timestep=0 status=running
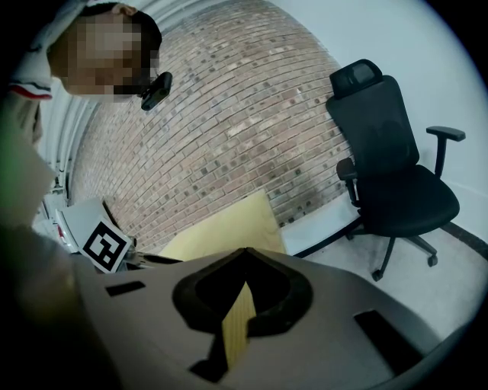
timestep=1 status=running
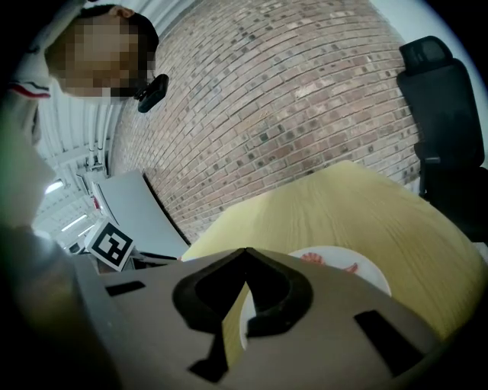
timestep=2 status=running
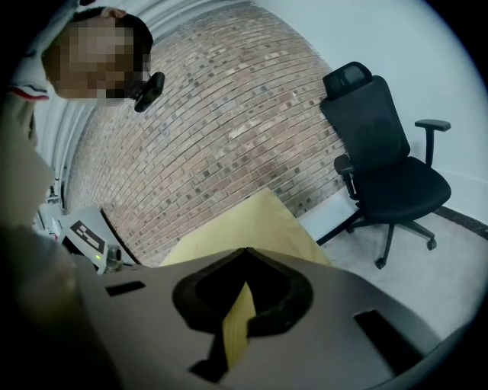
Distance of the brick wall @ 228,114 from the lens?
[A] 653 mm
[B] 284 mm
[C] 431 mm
A
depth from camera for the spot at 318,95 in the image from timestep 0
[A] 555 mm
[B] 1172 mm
A
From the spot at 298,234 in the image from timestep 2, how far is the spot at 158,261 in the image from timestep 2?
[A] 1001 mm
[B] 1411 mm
B
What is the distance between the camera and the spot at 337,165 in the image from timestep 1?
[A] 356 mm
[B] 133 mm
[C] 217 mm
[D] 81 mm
A
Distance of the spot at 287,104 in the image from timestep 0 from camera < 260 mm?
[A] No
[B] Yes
A
